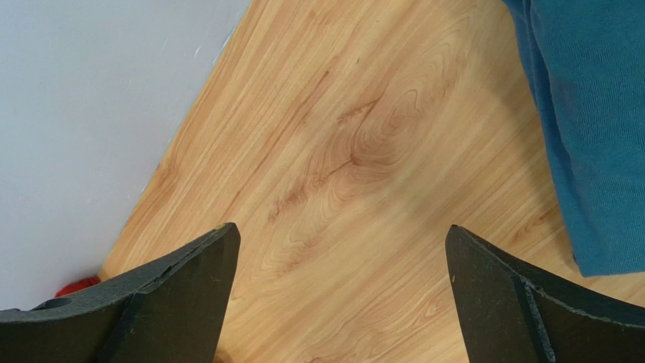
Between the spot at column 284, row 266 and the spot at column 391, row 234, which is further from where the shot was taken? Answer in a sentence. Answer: Between the spot at column 391, row 234 and the spot at column 284, row 266, the object deeper in the scene is the spot at column 284, row 266.
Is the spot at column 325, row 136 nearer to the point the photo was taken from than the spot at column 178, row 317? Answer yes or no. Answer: No.
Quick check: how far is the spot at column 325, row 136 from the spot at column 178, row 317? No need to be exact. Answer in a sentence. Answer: The 3D distance between the spot at column 325, row 136 and the spot at column 178, row 317 comes to 19 cm.
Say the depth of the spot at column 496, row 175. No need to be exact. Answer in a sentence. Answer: From the look of it, the spot at column 496, row 175 is 22 cm from the camera.
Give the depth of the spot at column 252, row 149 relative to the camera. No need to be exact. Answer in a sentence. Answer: The camera's distance to the spot at column 252, row 149 comes out to 31 cm.
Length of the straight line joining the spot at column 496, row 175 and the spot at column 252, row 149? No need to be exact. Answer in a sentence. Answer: Between the spot at column 496, row 175 and the spot at column 252, row 149, the distance is 19 cm.
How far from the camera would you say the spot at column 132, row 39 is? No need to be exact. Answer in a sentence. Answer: The spot at column 132, row 39 has a depth from the camera of 27 cm.
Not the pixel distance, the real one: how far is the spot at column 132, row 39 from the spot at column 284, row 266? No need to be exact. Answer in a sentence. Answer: Between the spot at column 132, row 39 and the spot at column 284, row 266, the distance is 20 cm.
